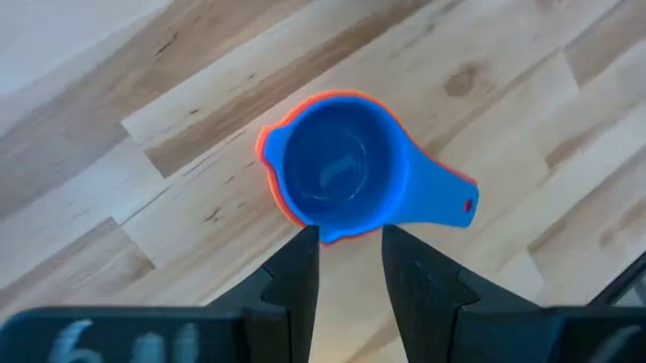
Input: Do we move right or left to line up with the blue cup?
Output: right
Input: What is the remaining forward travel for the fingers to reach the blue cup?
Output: around 10.7 cm
